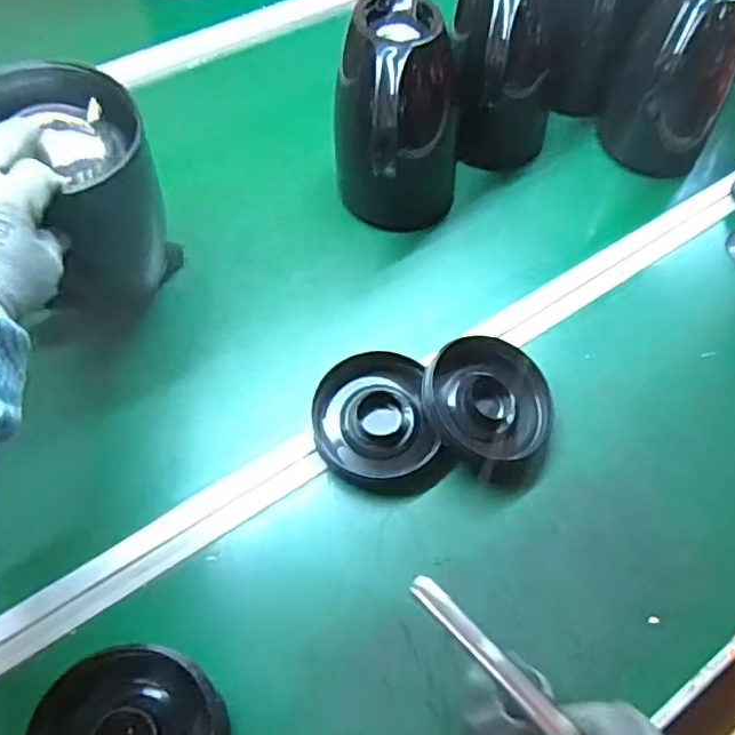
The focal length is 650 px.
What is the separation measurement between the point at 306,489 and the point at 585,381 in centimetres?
28.4

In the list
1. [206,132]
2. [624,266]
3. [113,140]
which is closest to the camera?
[113,140]

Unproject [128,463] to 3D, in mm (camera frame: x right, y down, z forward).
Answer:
(-204, 87, 597)

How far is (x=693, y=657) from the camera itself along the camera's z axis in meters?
0.491

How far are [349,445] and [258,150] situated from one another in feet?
1.303

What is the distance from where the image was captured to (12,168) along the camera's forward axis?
1.516 ft

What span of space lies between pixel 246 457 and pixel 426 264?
280 mm

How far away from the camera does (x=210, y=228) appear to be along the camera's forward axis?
0.700 meters

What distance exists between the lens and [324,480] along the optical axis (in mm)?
576

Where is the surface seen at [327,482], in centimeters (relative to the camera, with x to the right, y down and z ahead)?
(-3.2, 10.3, 57.4)

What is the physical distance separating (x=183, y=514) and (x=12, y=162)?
0.931ft

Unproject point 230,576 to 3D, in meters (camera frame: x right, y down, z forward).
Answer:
(-0.108, 0.172, 0.538)

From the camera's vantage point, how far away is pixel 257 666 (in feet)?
1.655

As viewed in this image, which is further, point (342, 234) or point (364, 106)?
point (342, 234)

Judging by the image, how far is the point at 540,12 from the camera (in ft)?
2.170

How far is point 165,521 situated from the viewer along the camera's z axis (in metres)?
0.559

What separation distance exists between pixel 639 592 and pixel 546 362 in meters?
0.232

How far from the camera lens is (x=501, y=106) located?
0.719m

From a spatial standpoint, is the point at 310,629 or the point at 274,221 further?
the point at 274,221

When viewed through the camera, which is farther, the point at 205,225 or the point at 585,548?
the point at 205,225

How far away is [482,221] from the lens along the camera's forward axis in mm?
729

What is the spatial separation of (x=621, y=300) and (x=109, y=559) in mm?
542

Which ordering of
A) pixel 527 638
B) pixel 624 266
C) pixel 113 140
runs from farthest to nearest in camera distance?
pixel 624 266
pixel 113 140
pixel 527 638
